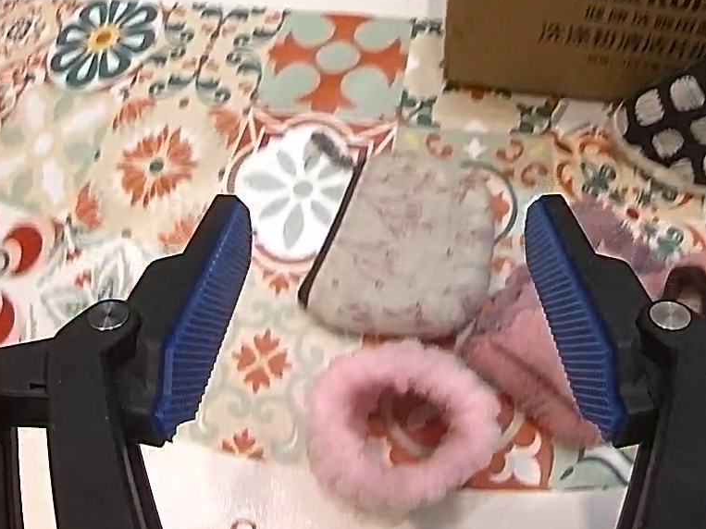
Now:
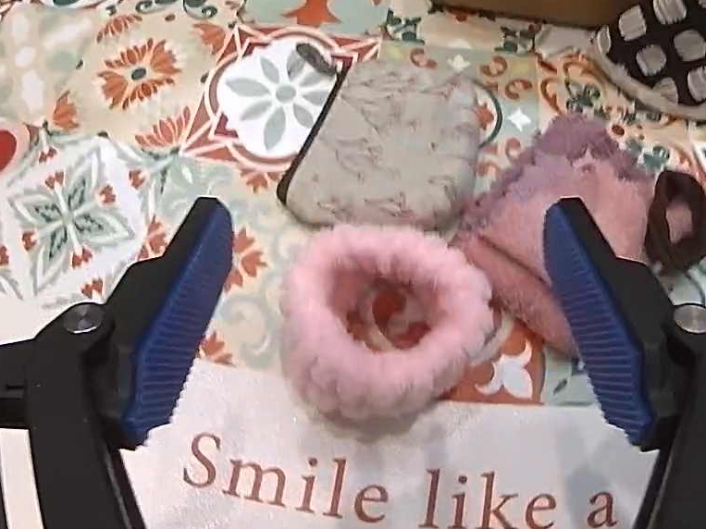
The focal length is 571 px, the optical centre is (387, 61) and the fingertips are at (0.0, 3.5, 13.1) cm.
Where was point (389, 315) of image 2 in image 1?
[407, 412]
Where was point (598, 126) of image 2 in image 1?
[612, 214]
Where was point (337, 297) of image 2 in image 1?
[357, 409]
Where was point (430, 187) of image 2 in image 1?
[445, 297]
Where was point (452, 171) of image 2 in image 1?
[467, 280]
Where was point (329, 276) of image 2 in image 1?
[350, 397]
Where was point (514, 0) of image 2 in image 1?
[530, 77]
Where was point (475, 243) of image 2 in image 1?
[488, 348]
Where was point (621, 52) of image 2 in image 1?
[637, 135]
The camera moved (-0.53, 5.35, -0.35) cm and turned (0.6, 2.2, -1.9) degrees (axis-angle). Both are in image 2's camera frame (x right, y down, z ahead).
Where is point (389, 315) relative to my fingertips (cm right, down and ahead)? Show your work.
Match in image 1: (407, 412)
Lens distortion: too large to triangulate
Depth ≈ 22.2 cm
Right of the camera ≈ 0.1 cm
Down from the camera ≈ 10.6 cm
From the fingertips = (right, down, depth) - fingertips = (0.1, 10.6, 22.2) - (0.0, 3.5, 13.1) = (0.1, 7.1, 9.1) cm
Between the fingers? no
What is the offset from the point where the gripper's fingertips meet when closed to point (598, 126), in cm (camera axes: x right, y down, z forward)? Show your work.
Match in image 1: (612, 214)
Lens distortion: too large to triangulate
Depth ≈ 27.6 cm
Right of the camera ≈ 10.7 cm
Down from the camera ≈ 3.3 cm
From the fingertips = (right, down, depth) - fingertips = (10.7, 3.3, 27.6) - (0.0, 3.5, 13.1) = (10.7, -0.2, 14.5) cm
Between the fingers? no
